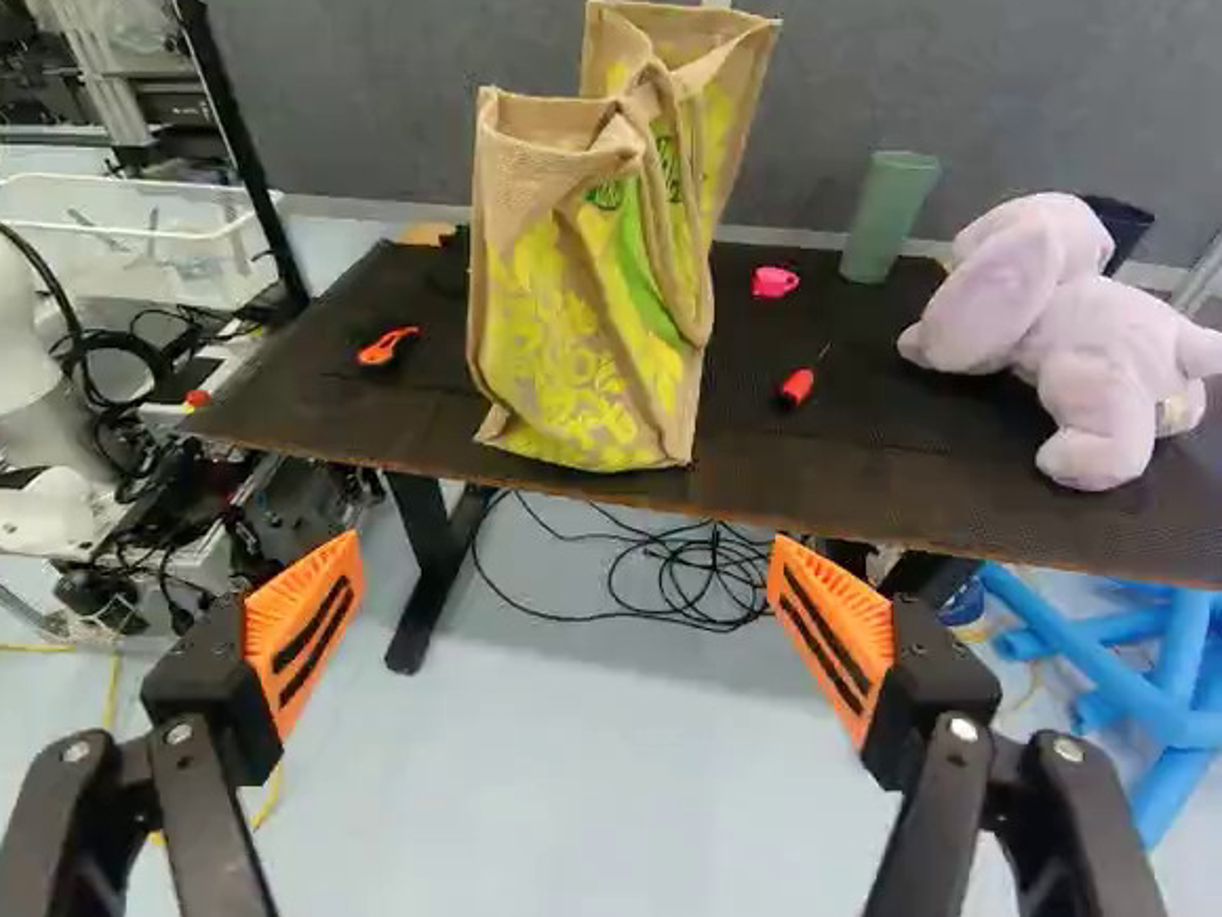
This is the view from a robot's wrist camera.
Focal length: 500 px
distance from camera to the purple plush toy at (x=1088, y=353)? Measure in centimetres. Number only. 45.7
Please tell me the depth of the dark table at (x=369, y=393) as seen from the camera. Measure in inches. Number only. 23.0
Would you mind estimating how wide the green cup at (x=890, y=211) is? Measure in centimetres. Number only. 7.6
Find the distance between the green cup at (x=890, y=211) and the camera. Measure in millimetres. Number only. 705
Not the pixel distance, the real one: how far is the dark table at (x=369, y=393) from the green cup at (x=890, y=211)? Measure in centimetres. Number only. 74.5
